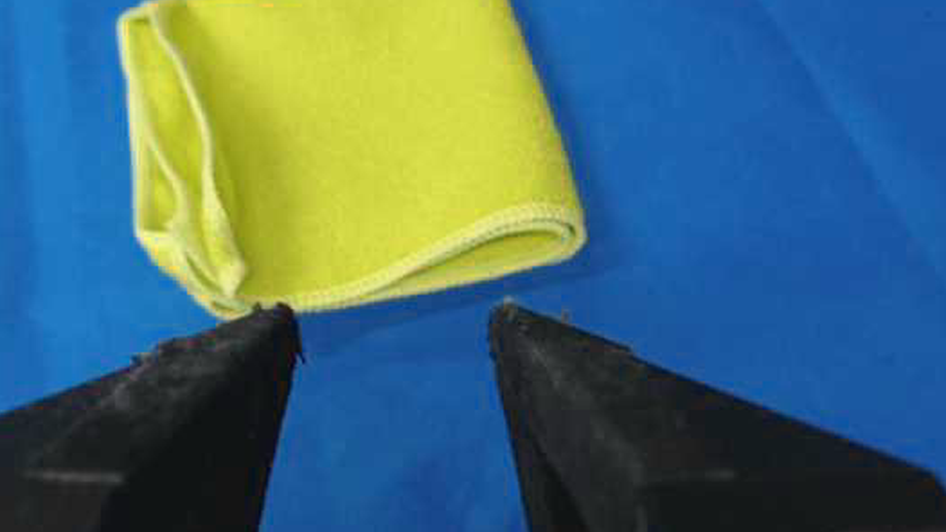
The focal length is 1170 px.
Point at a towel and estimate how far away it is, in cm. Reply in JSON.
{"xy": [348, 144], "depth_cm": 39.7}
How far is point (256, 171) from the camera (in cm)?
39.0
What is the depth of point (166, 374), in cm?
11.6
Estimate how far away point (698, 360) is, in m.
0.345
